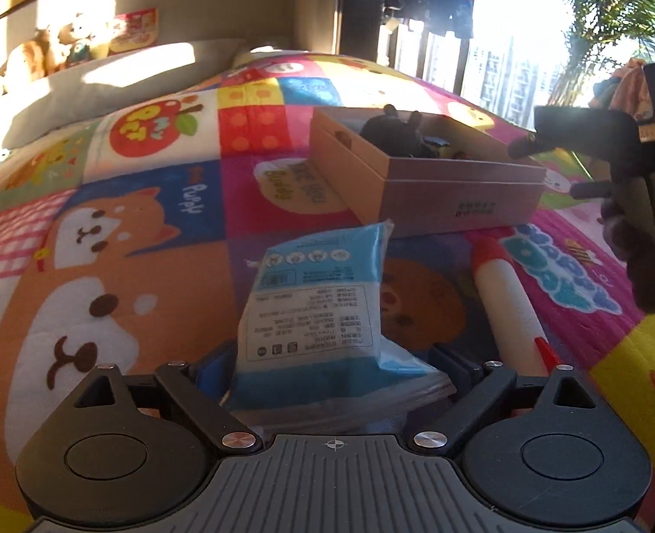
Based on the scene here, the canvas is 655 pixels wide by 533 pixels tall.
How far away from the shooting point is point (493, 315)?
18.1cm

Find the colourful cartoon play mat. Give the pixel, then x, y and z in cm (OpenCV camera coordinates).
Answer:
(116,250), at (-17.3, -1.3, 22.6)

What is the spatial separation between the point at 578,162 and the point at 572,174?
0.070 metres

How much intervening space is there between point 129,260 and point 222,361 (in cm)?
15.4

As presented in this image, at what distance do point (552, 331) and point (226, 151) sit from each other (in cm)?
41.2

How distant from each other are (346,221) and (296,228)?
44mm

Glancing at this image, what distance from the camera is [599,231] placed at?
319 mm

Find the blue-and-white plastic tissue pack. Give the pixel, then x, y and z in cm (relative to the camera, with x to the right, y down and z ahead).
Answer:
(320,311), at (-0.3, 1.7, 12.2)

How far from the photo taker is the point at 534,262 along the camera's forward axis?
253 mm

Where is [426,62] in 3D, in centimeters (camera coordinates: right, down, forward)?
(109.5, -227.4, 299.1)

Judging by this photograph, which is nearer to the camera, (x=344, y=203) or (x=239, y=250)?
(x=239, y=250)

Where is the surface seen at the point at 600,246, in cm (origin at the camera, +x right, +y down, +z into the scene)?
(33.3, -2.5, 29.4)

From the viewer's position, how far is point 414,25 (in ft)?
7.182

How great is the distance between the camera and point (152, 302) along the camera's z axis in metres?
0.186

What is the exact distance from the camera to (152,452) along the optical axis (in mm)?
52

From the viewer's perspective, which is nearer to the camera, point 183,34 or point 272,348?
point 272,348

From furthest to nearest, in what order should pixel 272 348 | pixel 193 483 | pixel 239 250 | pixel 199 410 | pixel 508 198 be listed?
pixel 508 198
pixel 239 250
pixel 272 348
pixel 199 410
pixel 193 483

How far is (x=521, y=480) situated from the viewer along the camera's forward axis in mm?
42

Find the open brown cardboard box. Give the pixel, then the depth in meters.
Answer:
(425, 184), 0.235 meters

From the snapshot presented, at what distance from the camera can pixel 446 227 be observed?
0.266 meters
